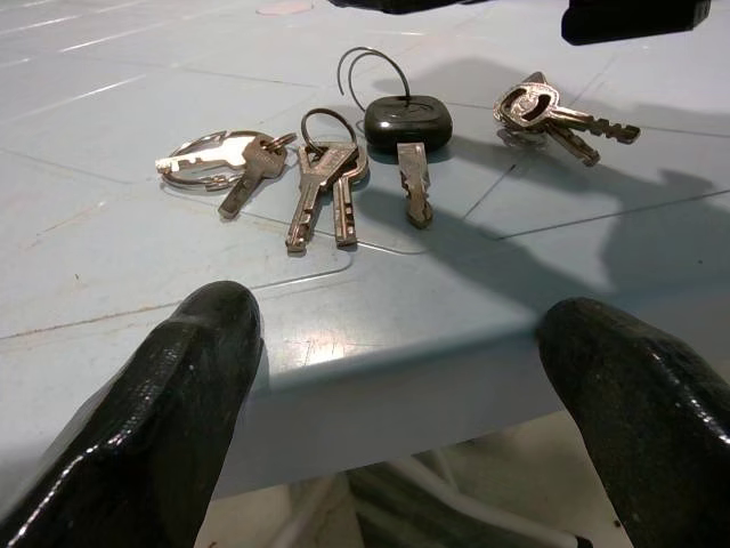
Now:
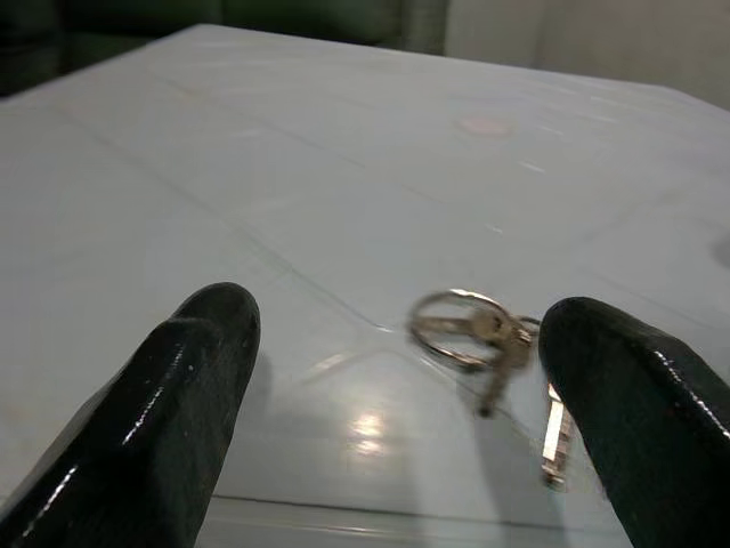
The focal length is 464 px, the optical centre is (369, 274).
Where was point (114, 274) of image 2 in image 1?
out of view
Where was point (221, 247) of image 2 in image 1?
out of view
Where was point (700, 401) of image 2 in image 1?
on the gripper
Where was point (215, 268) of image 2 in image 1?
out of view
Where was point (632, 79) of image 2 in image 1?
out of view
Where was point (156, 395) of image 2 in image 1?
on the gripper
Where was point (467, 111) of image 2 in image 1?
[280, 8]
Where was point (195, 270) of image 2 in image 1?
out of view
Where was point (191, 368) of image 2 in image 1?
on the gripper
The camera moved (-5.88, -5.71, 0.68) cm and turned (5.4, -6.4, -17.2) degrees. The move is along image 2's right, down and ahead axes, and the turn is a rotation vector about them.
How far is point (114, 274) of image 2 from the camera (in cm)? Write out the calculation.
In image 1: out of view, so can't triangulate
Depth by eye ≈ 17.5 cm
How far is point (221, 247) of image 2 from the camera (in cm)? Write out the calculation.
In image 1: out of view, so can't triangulate
Depth by eye ≈ 20.0 cm
